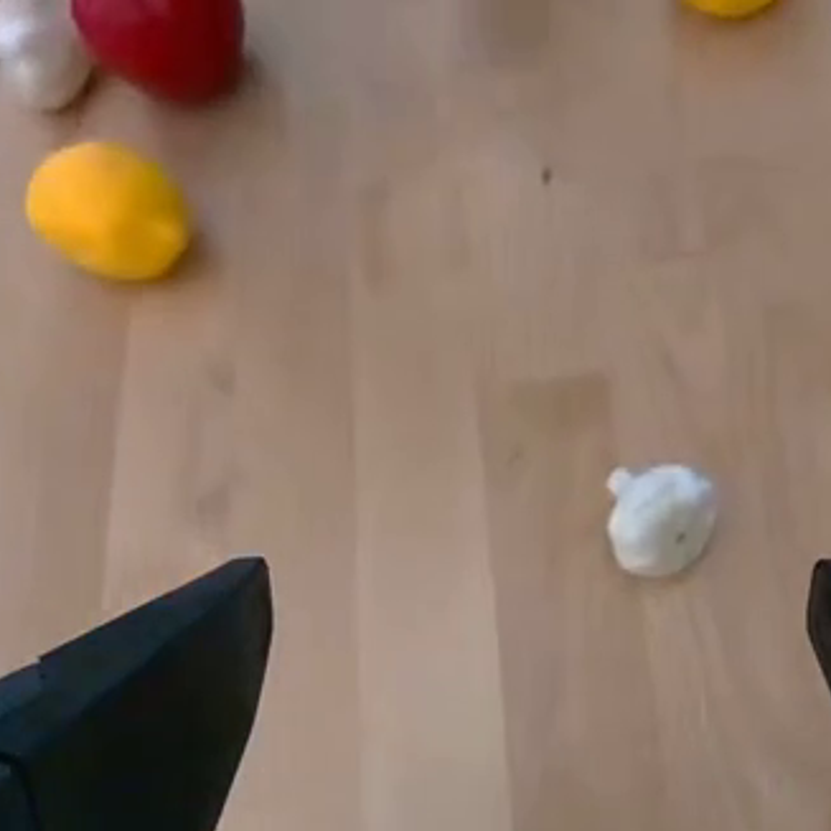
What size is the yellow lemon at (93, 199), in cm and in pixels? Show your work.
Real size ≈ 6.1 cm
Endpoints: (40, 164), (180, 257)
Apparent size = √((180 - 40)² + (257 - 164)²) = 168 px
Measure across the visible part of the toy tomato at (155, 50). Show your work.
Real size ≈ 5.9 cm
Endpoints: (92, 50), (240, 50)
Apparent size = 240 - 92 = 148 px
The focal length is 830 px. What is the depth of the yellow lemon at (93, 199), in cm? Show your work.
Depth = focal length · real size / apparent size = 830 · 6.1 / 168 = 30.1 cm
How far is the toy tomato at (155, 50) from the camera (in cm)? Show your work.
Depth = focal length · real size / apparent size = 830 · 5.9 / 148 = 33.1 cm
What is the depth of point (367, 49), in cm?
37.1
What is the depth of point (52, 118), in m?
0.382
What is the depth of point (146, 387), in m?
0.322
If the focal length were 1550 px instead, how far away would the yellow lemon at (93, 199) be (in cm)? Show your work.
Depth = focal length · real size / apparent size = 1550 · 6.1 / 168 = 56.3 cm
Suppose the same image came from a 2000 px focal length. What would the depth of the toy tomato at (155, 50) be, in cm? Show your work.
Depth = focal length · real size / apparent size = 2000 · 5.9 / 148 = 79.7 cm
